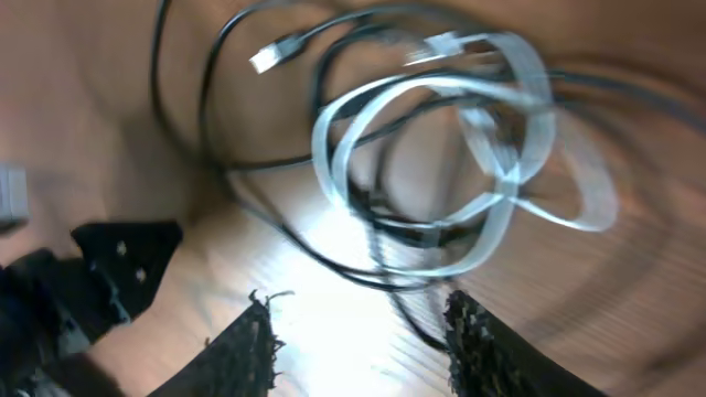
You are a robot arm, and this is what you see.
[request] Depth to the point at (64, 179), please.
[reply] 13.2 in
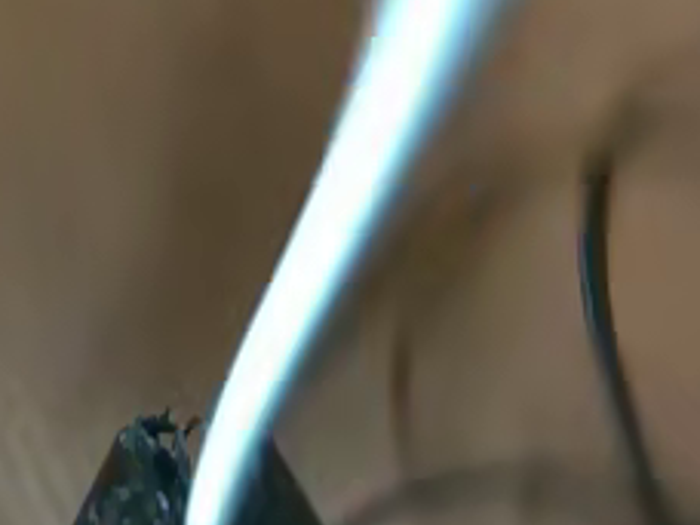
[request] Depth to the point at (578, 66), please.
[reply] 14.6 in
